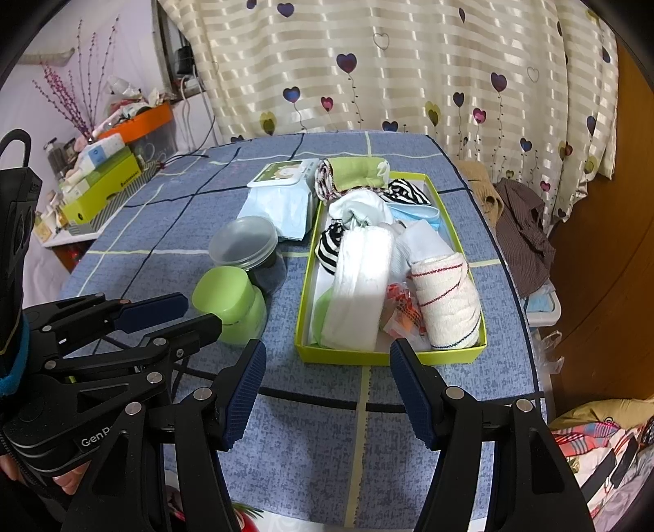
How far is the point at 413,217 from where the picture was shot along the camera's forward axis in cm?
27.7

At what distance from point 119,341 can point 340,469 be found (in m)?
0.286

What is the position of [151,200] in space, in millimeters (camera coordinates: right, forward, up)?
(-409, 465, 182)

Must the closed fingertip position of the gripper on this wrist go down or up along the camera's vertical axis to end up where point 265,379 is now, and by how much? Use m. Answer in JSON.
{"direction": "down", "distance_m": 0.049}

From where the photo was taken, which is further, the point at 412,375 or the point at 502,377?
the point at 502,377

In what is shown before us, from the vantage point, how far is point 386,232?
0.658 feet

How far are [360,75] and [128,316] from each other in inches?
29.24

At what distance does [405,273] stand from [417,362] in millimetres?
133

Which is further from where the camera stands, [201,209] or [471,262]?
[201,209]

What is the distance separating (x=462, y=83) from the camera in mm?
451

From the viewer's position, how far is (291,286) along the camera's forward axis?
26.1 centimetres

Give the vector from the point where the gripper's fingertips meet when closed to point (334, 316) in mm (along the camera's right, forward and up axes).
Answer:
(5, 73, 6)

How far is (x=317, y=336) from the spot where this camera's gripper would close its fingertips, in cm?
7.8

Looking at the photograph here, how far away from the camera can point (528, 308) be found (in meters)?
0.557

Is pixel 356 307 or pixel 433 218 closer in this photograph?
pixel 356 307

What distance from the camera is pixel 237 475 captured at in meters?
0.139

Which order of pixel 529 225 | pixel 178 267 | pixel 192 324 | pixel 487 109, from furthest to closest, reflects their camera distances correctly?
pixel 529 225, pixel 487 109, pixel 178 267, pixel 192 324

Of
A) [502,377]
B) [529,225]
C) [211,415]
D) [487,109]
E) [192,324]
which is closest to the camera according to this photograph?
[211,415]

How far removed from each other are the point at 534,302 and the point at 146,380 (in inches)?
33.16

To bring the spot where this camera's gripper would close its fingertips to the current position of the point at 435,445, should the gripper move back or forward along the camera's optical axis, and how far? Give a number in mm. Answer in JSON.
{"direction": "back", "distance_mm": 68}

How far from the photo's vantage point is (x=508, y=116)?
1.691ft

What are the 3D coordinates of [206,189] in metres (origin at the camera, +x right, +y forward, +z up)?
(-0.239, 0.438, 0.177)

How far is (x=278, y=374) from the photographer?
199 millimetres

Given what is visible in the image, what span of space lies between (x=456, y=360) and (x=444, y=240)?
0.144 meters

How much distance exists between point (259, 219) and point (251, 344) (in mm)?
169

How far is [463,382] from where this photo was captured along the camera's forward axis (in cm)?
17.7

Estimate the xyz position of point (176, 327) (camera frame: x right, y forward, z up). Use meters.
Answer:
(-0.081, 0.117, -0.027)
